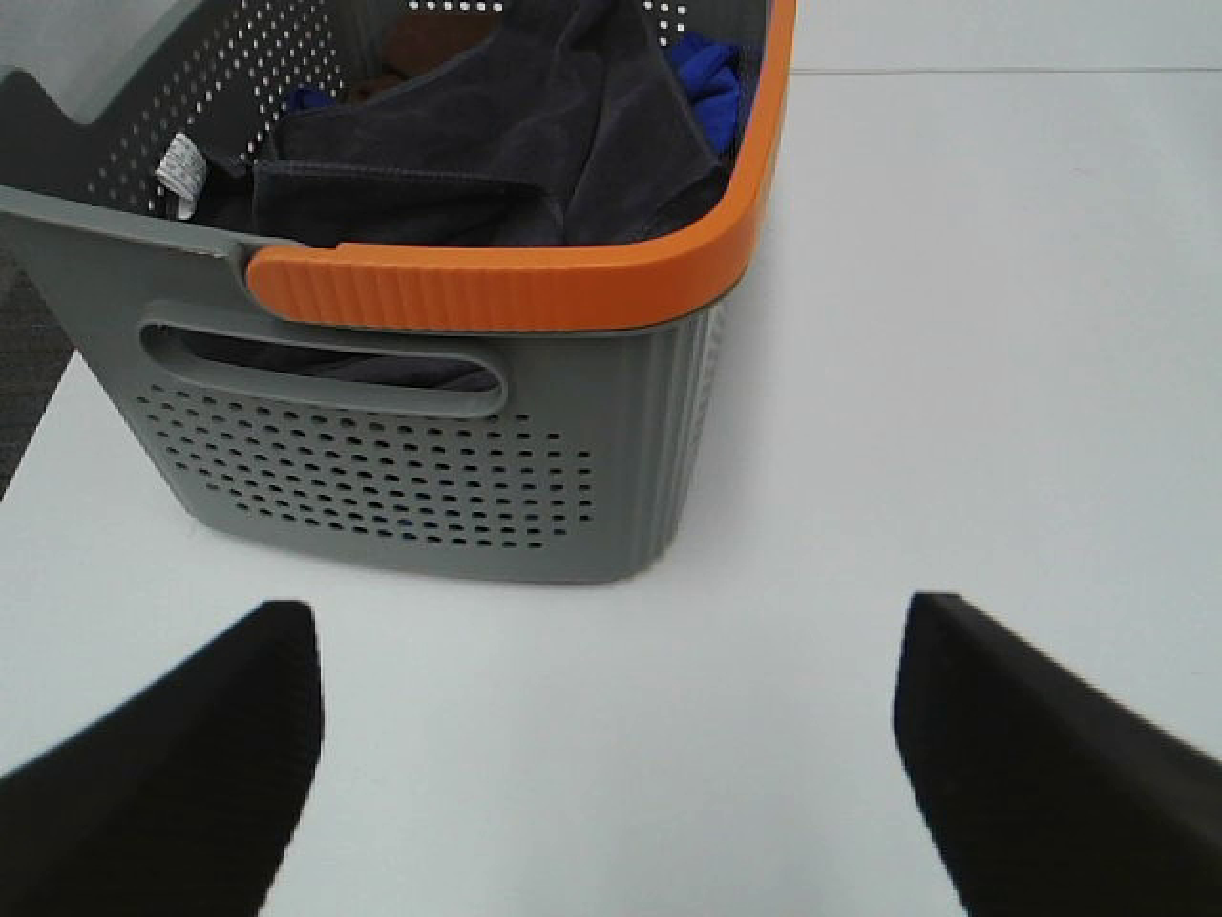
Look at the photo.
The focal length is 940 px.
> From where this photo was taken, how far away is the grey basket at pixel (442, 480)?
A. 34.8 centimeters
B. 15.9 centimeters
A
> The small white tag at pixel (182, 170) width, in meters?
0.023 meters
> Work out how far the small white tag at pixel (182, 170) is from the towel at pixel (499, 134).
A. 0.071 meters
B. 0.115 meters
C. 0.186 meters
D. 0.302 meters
C
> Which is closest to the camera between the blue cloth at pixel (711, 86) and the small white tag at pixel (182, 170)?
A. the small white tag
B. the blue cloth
A
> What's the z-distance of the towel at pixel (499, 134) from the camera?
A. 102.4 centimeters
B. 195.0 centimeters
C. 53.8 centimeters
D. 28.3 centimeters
C
